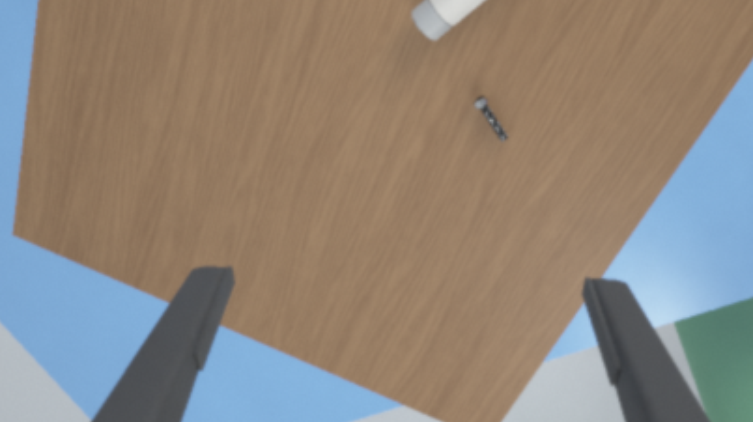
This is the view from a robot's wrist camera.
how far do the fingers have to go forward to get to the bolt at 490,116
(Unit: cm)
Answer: Approx. 18.9cm.
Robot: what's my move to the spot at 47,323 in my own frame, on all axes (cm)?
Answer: 26.9cm left; 26.6cm down; 21.7cm forward.
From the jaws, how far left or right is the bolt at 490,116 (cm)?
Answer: 4.1cm right.
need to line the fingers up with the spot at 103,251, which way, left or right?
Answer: Left.
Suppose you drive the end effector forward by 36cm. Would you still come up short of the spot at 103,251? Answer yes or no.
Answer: No.
